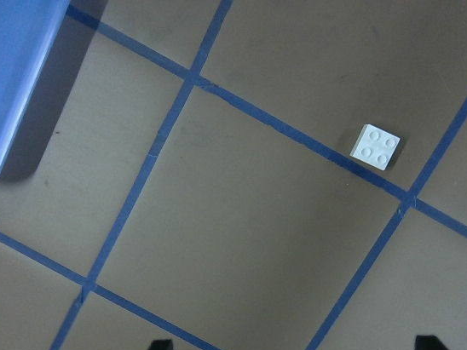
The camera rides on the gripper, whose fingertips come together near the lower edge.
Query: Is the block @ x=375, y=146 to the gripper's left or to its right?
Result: right
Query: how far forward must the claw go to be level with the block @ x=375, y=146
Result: approx. 20.8 centimetres
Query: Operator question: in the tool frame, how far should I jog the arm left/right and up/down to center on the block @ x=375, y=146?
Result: 8.9 centimetres right, 8.7 centimetres up
